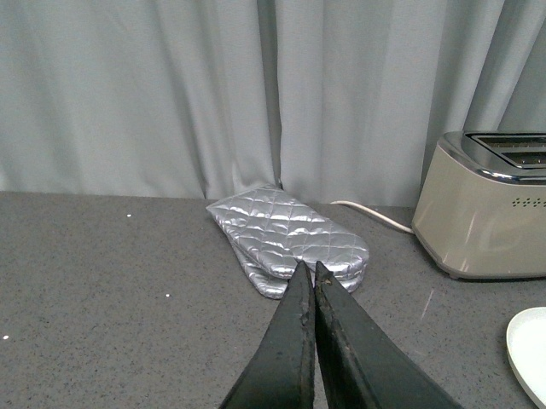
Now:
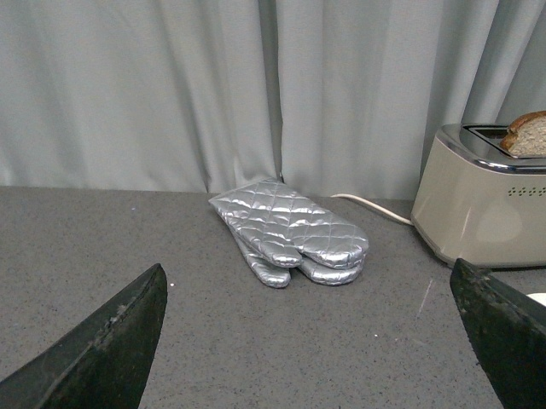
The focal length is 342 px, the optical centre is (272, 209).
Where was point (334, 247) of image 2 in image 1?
[334, 257]
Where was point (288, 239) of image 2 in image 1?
[287, 249]
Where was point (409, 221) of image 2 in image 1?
[410, 230]
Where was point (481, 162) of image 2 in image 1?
[484, 171]
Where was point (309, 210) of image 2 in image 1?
[308, 218]
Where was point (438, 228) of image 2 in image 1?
[440, 238]
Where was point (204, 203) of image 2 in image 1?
[201, 209]
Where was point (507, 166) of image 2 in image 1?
[510, 176]
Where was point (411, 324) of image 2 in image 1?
[412, 337]
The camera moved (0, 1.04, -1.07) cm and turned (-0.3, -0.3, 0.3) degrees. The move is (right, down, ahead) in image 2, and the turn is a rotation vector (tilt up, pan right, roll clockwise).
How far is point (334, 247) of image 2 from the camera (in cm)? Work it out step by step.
Match in image 1: (334, 257)
Lens distortion: small
With the camera's turn undone = (334, 257) rotated by (0.3, 0.3, -0.3) degrees = (336, 255)
Parallax in y = 255 - 247 = 8 px, too small to triangulate
Depth ~ 48.3 cm
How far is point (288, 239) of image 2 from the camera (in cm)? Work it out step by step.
Match in image 1: (287, 249)
Lens distortion: small
With the camera's turn undone = (287, 249) rotated by (0.3, 0.3, -0.3) degrees = (289, 247)
Parallax in y = 247 - 239 = 8 px, too small to triangulate
Depth ~ 51.2 cm
